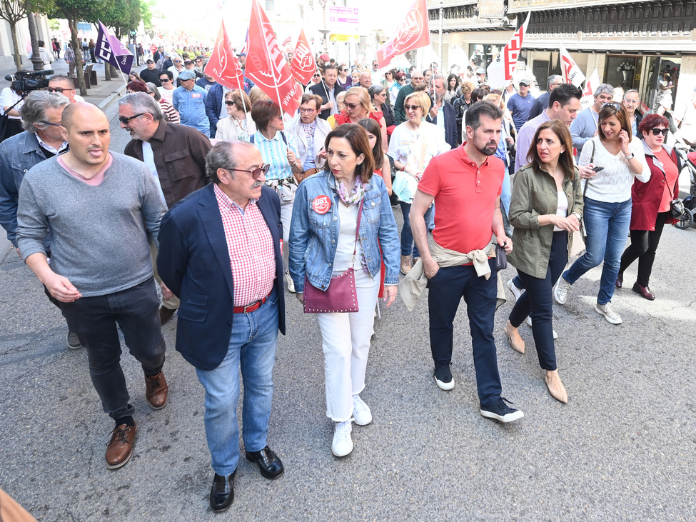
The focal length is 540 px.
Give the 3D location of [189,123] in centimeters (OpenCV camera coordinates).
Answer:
(-268, -233, 908)

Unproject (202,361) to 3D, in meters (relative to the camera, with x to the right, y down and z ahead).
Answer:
(-0.71, 0.49, 2.64)

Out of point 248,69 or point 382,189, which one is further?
point 248,69

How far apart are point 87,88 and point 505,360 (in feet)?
91.4

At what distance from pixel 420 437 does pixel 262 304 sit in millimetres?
1355

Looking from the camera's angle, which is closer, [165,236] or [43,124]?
[165,236]

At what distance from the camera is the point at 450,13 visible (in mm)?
37170

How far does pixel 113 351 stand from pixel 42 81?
4.08m

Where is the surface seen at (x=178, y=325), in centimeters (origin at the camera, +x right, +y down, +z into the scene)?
(-86, 33, 271)

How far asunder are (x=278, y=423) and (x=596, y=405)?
213cm

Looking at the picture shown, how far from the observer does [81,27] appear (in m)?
54.5

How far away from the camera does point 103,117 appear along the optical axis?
287 centimetres

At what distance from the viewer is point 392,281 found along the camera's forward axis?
10.8 feet

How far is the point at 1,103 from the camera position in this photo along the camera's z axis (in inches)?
263

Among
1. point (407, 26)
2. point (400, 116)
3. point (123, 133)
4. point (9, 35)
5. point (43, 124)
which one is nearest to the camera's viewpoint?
point (43, 124)

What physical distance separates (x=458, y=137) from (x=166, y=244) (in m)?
8.43

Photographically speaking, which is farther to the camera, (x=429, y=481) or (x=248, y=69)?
(x=248, y=69)

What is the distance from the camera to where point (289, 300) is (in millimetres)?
5452

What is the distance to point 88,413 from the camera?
362 cm

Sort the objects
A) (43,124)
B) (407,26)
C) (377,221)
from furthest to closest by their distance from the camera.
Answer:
1. (407,26)
2. (43,124)
3. (377,221)

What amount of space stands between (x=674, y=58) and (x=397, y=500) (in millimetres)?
18941

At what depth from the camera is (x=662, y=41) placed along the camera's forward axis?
17.3 metres

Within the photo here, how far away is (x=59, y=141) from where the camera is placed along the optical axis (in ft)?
12.8
